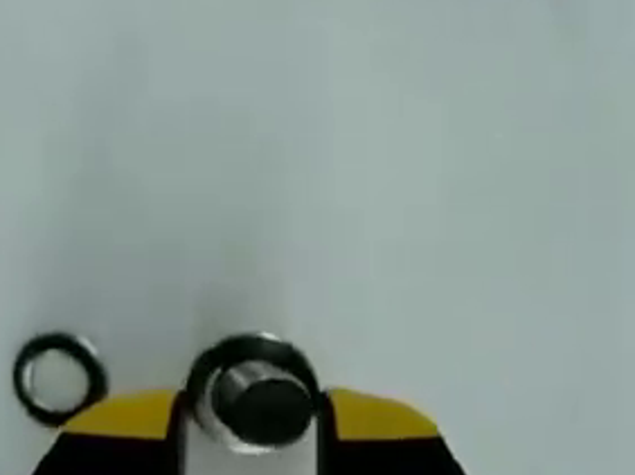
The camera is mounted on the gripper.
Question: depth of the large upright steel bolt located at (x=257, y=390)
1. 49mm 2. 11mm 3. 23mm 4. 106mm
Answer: 4

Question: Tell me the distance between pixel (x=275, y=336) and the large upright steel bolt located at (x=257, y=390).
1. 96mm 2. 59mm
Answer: 2

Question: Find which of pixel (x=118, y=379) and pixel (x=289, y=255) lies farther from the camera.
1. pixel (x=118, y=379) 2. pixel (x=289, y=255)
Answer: 2

